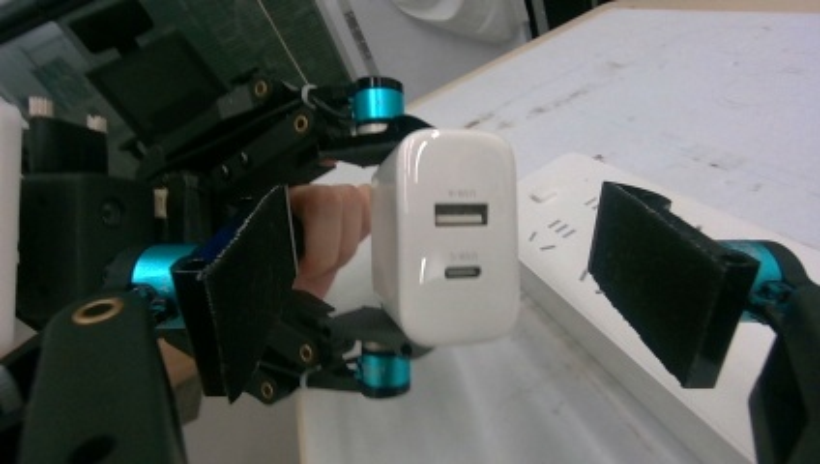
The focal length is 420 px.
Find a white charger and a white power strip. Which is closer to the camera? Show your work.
White charger: pixel (445, 213), depth ≈ 8.8 cm
White power strip: pixel (704, 414), depth ≈ 13.6 cm
Compare the depths: 8.8 < 13.6
Closer: white charger
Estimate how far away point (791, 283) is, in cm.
7.3
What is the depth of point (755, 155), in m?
0.26
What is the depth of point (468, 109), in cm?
49.2
